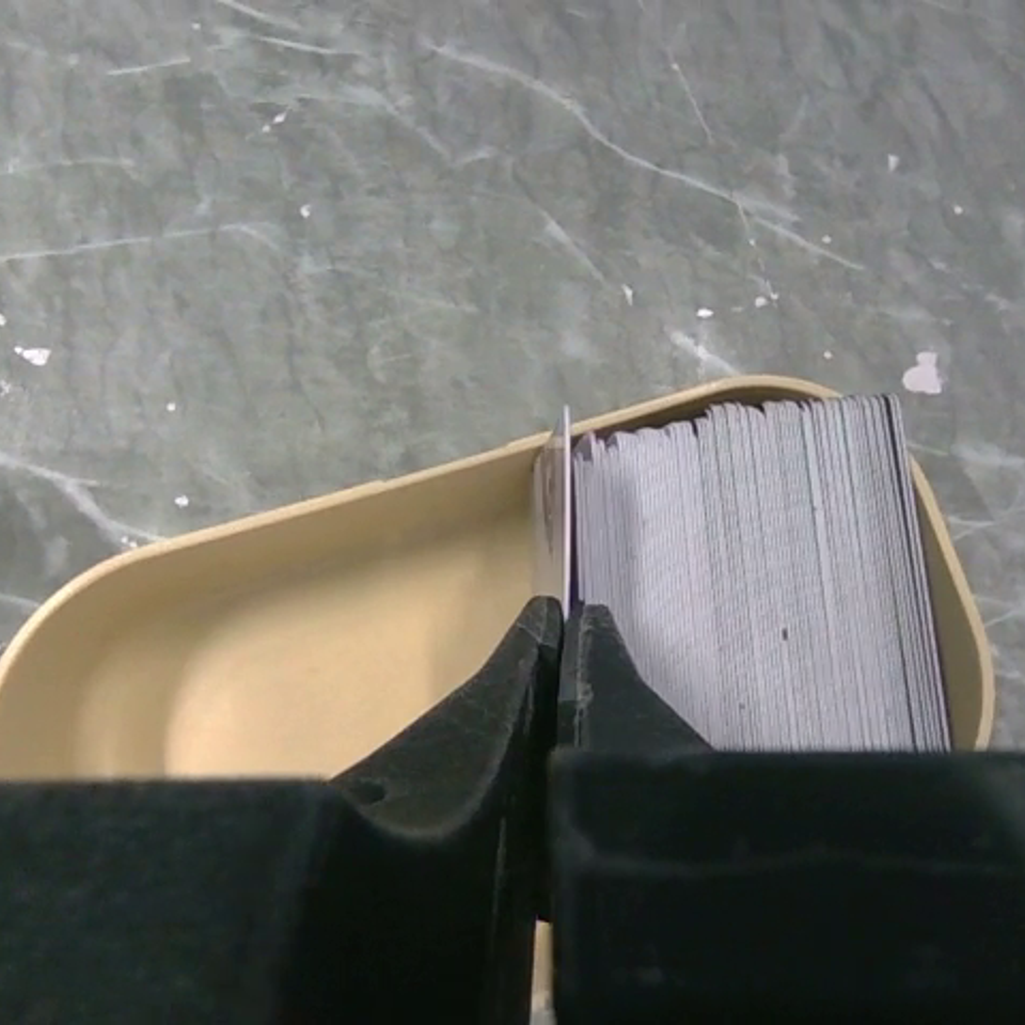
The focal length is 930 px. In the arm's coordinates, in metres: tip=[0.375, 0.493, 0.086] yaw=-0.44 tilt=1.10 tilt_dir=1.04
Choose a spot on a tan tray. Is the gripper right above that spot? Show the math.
Tan tray: at (235, 656)
Where the gripper would land: (532, 655)
Offset right in the picture: about -0.066 m
Offset up in the picture: about -0.001 m
Picture right, in the arm's axes = (cos(yaw), sin(yaw)) = (cos(-0.44), sin(-0.44)) = (0.905, -0.426)
Picture up, in the arm's axes = (-sin(yaw), cos(yaw)) = (0.426, 0.905)
Move = offset right * picture right + offset up * picture up = -0.066 * (0.905, -0.426) + (-0.001) * (0.426, 0.905) = (-0.060, 0.027) m
New position = tip + move = (0.375, 0.493) + (-0.060, 0.027) = (0.315, 0.520) m
Distance to move = sqrt((-0.060)^2 + 0.027^2) = 0.066 m
Lined up (within 0.02 m)? 0.066 >= 0.02, so no
